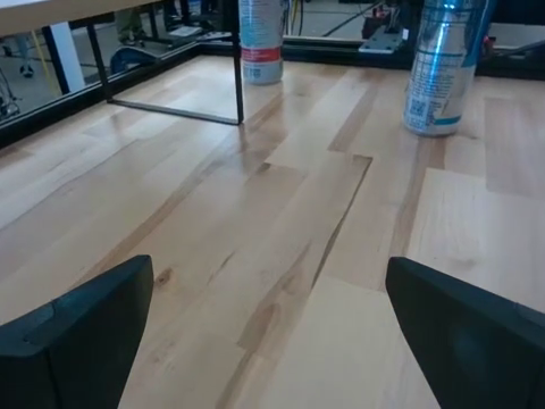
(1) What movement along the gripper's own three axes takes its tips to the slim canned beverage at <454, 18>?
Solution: Reaching the slim canned beverage at <454, 18> means the fingers travel 6.5 inches to the right, 3.9 inches up and 9.3 inches forward.
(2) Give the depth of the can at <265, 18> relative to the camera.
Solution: From the lens, the can at <265, 18> is about 18.0 inches away.
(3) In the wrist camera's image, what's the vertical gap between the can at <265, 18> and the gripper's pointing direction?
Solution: In gripper coordinates, the vertical delta from the gripper's pointing axis to the can at <265, 18> is 4.8 inches up.
